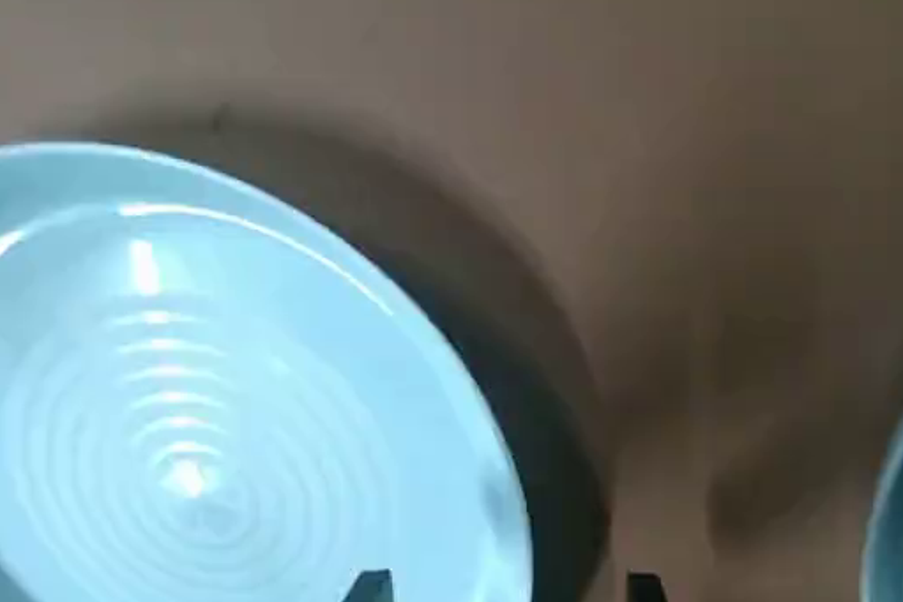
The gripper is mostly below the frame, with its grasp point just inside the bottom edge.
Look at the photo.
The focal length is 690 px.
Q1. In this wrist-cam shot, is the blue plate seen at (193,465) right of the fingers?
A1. No.

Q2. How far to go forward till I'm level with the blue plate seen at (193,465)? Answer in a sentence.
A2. The approach-axis offset between the TCP and the blue plate seen at (193,465) is 1.1 inches.

